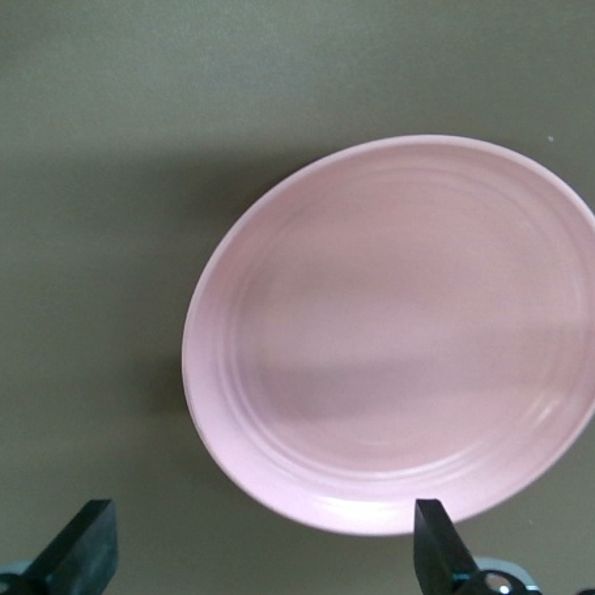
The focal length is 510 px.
[request] Should the end effector go left or right so it's aligned with the pink plate located at [403, 332]?
[reply] right
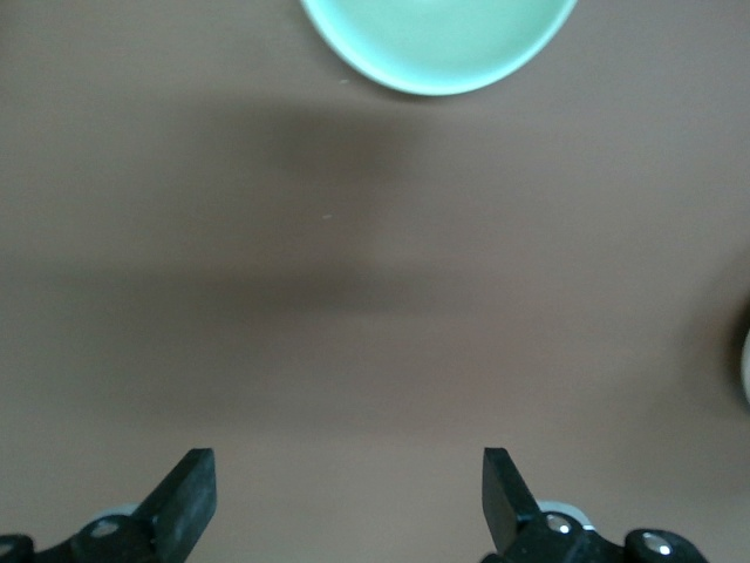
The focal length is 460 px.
[request] Should the end effector go left or right so it's aligned with the pale green bowl located at [430, 47]?
[reply] right
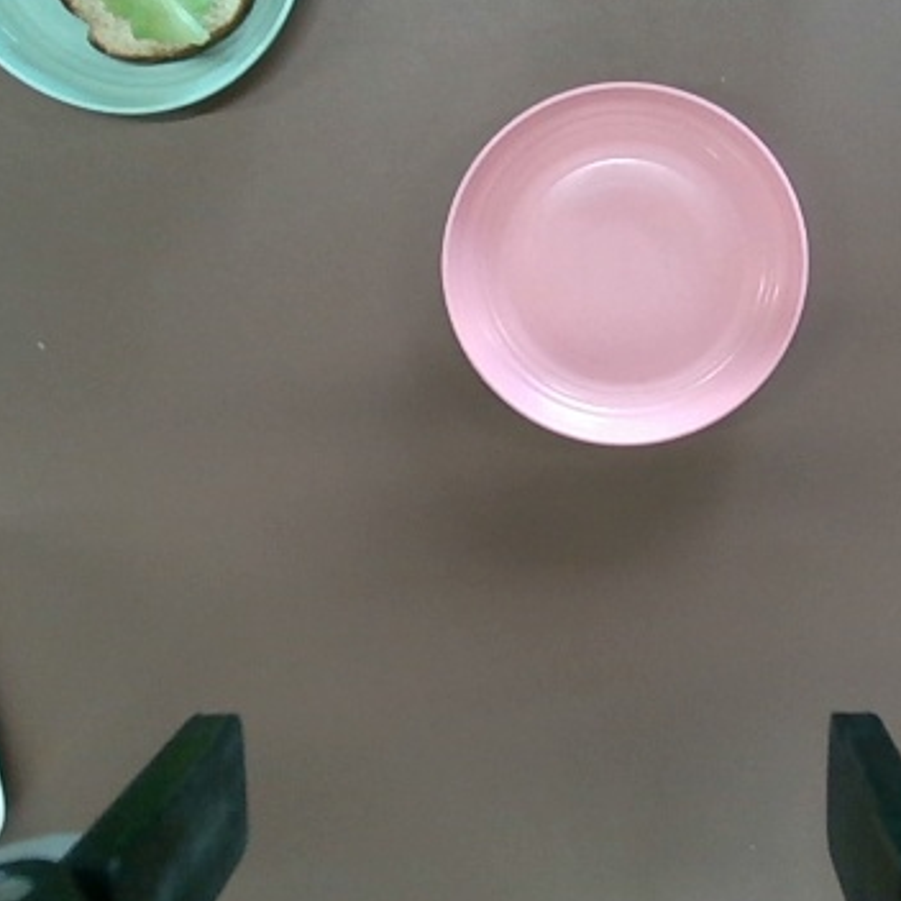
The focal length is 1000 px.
[request] Should the end effector go left or right so it's aligned with the pink plate located at [625, 262]?
[reply] right
